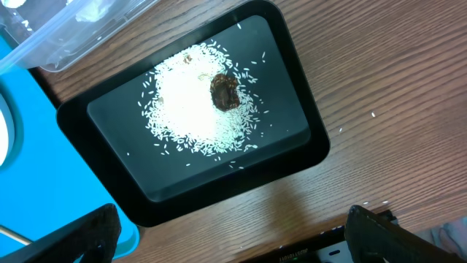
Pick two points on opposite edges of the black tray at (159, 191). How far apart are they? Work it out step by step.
Real size ~ 28.0 cm
Edge pixels: (84, 158), (304, 75)
Size in pixels = sqrt((304 - 84)**2 + (158 - 75)**2) = 235 px
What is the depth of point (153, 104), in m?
0.295
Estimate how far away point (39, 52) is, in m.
0.206
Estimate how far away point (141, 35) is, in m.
0.270
